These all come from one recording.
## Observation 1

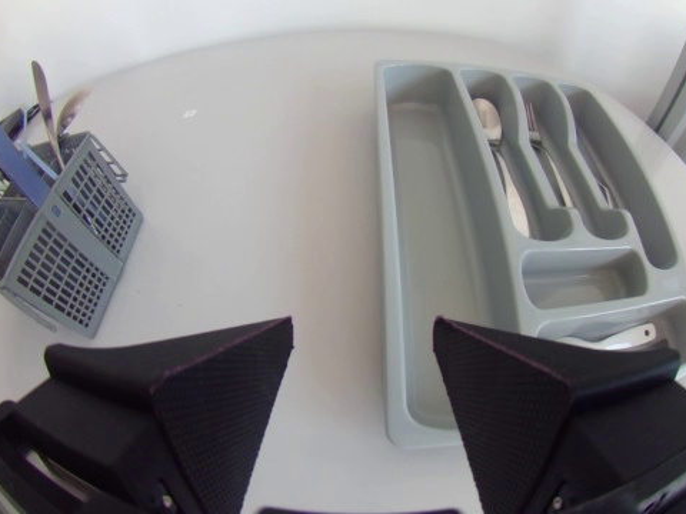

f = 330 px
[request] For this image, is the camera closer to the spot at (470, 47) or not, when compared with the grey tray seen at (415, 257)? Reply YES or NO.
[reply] NO
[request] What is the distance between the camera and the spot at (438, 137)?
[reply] 31.7 centimeters
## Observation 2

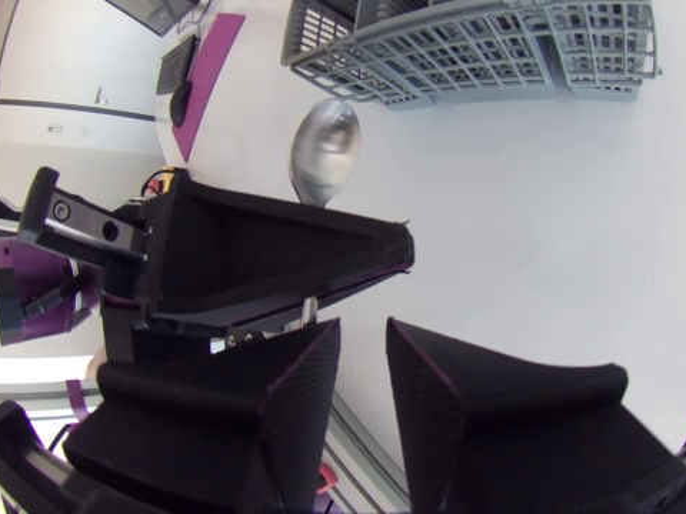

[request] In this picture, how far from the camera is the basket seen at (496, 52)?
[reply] 13.4 centimeters
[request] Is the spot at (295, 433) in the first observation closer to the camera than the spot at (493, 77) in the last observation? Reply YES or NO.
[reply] NO
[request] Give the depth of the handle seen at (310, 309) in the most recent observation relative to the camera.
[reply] 10.4 centimeters
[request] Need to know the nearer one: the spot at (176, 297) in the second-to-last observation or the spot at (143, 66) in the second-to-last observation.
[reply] the spot at (176, 297) in the second-to-last observation
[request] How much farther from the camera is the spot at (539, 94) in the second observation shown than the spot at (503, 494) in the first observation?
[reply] 11.7 centimeters
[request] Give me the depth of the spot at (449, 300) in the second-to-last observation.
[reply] 22.8 centimeters
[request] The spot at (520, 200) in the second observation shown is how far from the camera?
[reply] 19.4 centimeters
